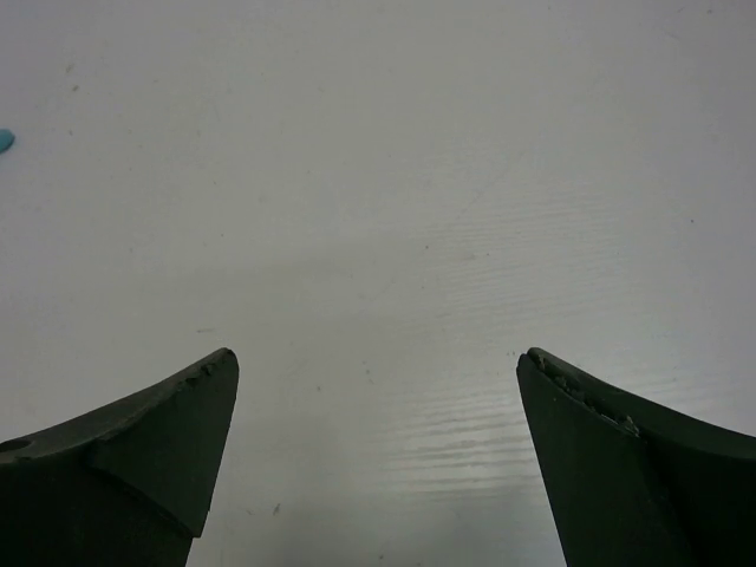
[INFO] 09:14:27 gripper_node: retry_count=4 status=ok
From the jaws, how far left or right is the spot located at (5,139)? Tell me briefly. Close to 279 millimeters left.
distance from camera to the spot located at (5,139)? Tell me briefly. Roughly 344 millimeters from the viewpoint.
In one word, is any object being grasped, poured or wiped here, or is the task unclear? Unclear
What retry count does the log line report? 4 retries
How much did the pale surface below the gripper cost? The photo can't show what the surface cost, so I can't tell.
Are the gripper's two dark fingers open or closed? open
